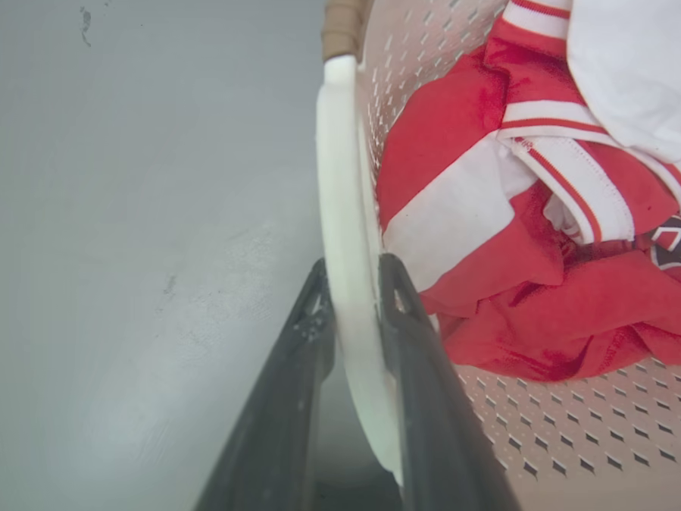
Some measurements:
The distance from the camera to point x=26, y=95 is 40.2 centimetres.
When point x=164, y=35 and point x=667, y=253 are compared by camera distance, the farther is point x=164, y=35.
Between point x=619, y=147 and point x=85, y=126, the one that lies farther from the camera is point x=85, y=126.
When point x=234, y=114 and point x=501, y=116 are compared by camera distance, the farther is point x=234, y=114.
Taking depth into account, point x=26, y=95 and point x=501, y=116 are 48.1 centimetres apart.
